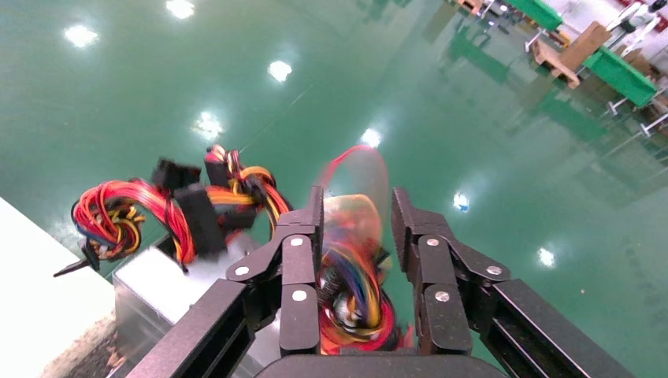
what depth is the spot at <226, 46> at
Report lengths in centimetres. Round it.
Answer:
183 centimetres.
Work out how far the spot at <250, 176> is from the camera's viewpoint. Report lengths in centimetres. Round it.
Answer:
24 centimetres.
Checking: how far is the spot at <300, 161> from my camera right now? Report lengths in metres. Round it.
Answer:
1.56 metres.
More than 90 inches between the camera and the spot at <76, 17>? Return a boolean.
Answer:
False
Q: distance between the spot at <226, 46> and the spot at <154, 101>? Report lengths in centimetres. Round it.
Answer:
62 centimetres.
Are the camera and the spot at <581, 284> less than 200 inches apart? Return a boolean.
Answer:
True
